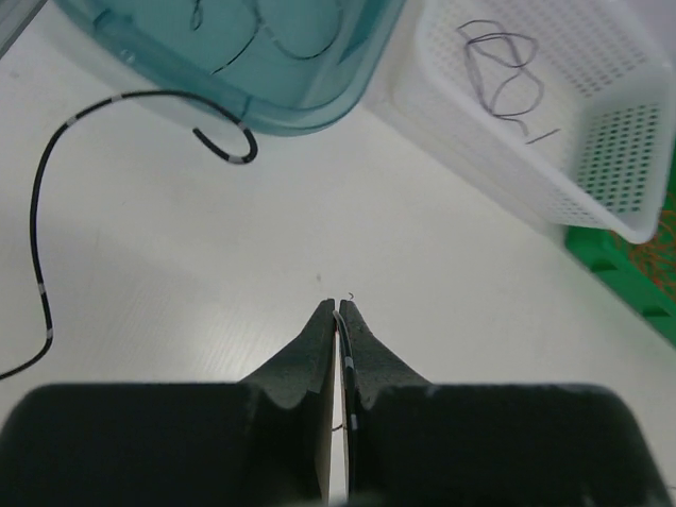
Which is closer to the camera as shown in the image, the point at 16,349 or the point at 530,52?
the point at 16,349

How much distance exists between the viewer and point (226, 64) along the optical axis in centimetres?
37.2

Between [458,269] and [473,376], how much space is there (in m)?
0.118

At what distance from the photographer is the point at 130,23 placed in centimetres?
26.7

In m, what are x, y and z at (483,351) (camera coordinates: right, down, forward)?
(0.162, 0.109, 0.461)

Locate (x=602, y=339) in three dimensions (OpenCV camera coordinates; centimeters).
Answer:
(35.6, 11.6, 55.2)

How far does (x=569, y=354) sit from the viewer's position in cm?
52.1

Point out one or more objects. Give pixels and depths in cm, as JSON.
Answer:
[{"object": "basket", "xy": [467, 147], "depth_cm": 43.0}, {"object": "teal bin", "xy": [235, 60], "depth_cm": 37.8}]

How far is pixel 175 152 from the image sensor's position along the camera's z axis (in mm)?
349

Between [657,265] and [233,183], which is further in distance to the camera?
[657,265]

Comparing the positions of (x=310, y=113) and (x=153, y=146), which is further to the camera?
(x=153, y=146)

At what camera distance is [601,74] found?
54.5 cm

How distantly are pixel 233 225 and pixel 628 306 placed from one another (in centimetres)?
56.1

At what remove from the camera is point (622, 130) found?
20.89 inches

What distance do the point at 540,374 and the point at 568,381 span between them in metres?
0.051

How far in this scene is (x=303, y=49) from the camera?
40.8cm

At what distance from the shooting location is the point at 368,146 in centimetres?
43.1

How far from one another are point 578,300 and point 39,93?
0.614 metres
